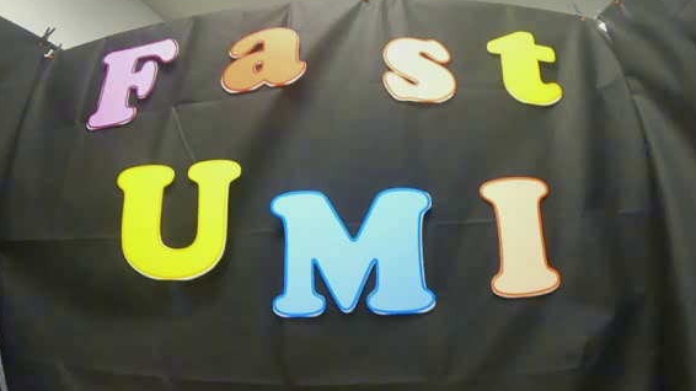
Q1. The spot at column 98, row 63 — depth?
A. 93.9 centimeters B. 150.2 centimeters
A1. A.

Q2. Does the spot at column 578, row 145 appear closer to the camera than the spot at column 324, row 51 in this picture?
A. No B. Yes
A2. B.

Q3. Depth of the spot at column 65, row 354 from the viewer?
A. 76.1 centimeters B. 18.3 centimeters C. 29.4 centimeters D. 47.3 centimeters
A3. A.

Q4. Where along the depth axis is the spot at column 74, row 351, counting from the camera?
A. 148.1 centimeters B. 76.5 centimeters
A4. B.

